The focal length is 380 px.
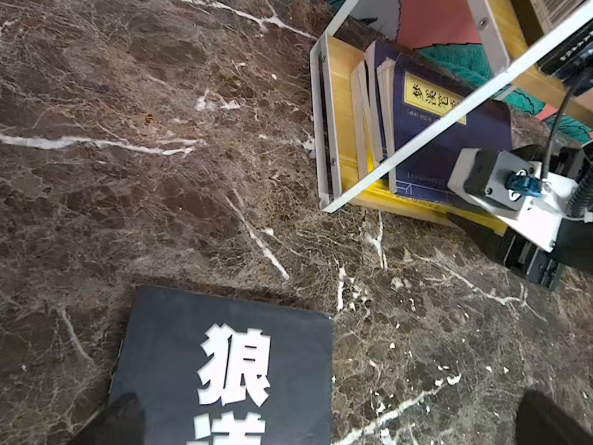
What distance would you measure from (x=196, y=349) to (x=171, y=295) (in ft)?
0.12

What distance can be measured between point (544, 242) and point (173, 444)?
0.909ft

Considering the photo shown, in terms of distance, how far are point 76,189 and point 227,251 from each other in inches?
4.45

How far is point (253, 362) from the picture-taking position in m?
0.27

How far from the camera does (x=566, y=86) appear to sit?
239 mm

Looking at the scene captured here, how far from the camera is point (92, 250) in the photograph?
27.0 centimetres

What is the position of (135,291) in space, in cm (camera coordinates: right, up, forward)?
(-10.3, -4.1, 25.9)

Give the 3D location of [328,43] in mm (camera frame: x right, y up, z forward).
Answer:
(36, 191, 419)

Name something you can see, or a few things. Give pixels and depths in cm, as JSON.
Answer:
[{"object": "black wolf book", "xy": [229, 396], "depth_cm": 26.1}]

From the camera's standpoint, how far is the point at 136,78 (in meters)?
0.33

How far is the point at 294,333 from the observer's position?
11.52 inches

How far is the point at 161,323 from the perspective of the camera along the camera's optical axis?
0.26 meters

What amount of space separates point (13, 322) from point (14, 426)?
0.05 metres

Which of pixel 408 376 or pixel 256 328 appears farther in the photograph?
pixel 408 376

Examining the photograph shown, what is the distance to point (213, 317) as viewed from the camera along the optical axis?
27.3 centimetres

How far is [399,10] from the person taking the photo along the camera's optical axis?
0.55m

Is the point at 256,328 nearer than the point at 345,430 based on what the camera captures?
Yes

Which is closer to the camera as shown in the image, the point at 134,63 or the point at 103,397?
the point at 103,397
